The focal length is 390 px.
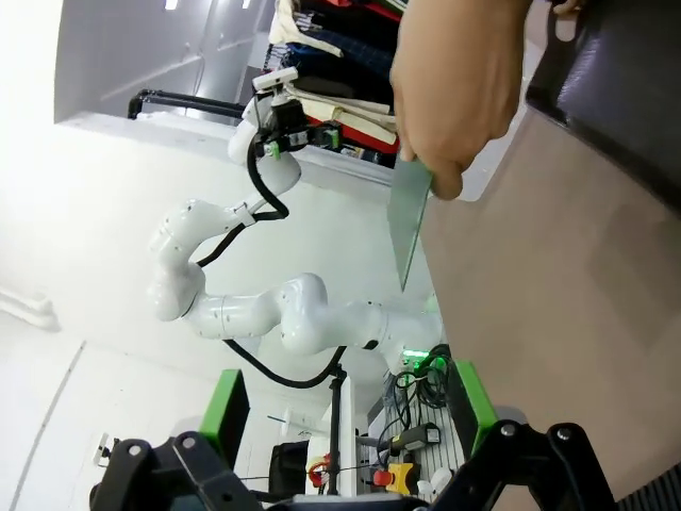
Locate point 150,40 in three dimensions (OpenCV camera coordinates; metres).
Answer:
(-1.489, -1.748, 2.366)

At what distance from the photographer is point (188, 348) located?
8.745ft

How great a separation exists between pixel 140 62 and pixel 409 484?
10.173 ft

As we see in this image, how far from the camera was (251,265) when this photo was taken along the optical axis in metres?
2.146

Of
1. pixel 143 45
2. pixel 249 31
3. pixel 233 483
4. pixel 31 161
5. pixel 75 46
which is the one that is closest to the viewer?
pixel 233 483

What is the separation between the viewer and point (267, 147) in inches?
23.18

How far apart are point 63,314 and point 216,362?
1.368 metres

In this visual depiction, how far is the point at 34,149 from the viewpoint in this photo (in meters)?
1.678

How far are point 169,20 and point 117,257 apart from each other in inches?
79.49

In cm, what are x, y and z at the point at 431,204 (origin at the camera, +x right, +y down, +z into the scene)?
(20.8, -14.0, 86.5)

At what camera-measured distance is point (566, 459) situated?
86mm

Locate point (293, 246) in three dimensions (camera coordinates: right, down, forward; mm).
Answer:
(-260, -101, 2053)

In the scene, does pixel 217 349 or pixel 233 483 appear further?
pixel 217 349

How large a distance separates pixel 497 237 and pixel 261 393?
2.738 meters

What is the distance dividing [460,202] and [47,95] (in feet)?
7.049

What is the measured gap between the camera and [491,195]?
603mm

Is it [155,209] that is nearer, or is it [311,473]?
[311,473]

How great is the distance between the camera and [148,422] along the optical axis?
2477 mm

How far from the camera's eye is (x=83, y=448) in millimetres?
2058

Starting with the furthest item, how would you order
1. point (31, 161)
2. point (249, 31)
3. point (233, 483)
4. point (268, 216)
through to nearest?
point (249, 31) → point (31, 161) → point (268, 216) → point (233, 483)

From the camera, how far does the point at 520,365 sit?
0.428 meters

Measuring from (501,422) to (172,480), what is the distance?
104 mm

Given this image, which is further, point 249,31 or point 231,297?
point 249,31
